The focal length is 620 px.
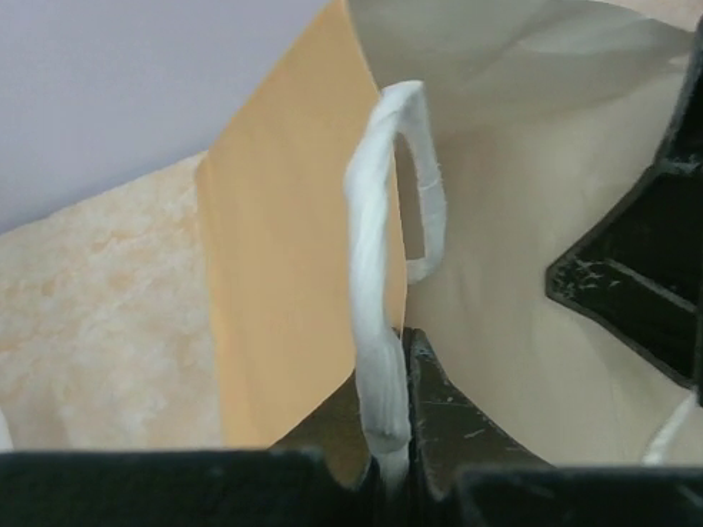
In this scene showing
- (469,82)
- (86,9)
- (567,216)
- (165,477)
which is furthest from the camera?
(86,9)

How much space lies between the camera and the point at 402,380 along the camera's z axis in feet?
0.351

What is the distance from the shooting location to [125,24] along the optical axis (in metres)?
0.557

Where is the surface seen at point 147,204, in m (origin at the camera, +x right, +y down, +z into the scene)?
(-0.214, -0.062, 0.673)

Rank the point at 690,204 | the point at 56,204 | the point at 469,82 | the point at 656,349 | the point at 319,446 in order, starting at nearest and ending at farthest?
the point at 319,446 < the point at 690,204 < the point at 656,349 < the point at 469,82 < the point at 56,204

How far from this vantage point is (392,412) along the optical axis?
93 mm

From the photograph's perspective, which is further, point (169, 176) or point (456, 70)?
point (169, 176)

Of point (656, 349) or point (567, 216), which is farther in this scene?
point (567, 216)

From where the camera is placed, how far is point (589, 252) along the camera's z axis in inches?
8.23

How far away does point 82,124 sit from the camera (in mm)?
622

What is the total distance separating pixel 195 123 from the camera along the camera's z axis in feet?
2.205

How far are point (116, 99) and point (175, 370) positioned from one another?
0.267m

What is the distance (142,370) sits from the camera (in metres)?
0.580

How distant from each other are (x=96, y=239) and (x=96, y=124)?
11.7cm

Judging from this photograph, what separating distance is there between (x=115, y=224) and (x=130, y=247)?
3.6cm

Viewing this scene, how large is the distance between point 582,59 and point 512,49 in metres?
0.025

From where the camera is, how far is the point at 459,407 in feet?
0.309

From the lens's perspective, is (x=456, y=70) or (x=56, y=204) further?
(x=56, y=204)

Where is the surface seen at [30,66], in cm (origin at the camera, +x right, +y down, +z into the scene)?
(-27.6, -17.1, 55.5)

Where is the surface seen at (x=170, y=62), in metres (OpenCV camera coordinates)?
(-0.171, -0.192, 0.604)

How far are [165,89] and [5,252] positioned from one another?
9.49 inches

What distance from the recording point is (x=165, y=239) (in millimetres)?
649

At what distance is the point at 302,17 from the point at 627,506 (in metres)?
0.648
